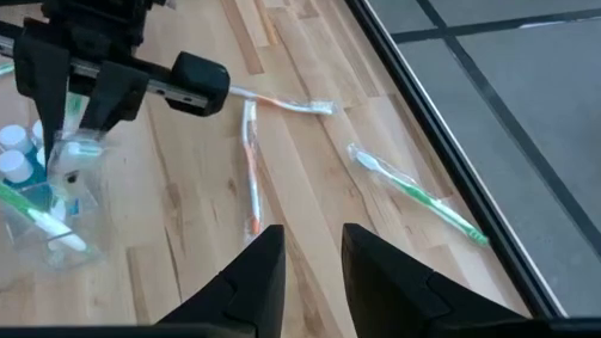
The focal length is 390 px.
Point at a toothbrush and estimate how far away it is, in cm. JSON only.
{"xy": [369, 161], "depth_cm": 49.2}
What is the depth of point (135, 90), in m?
0.258
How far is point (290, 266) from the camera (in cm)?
42.2
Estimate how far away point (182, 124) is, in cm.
49.4
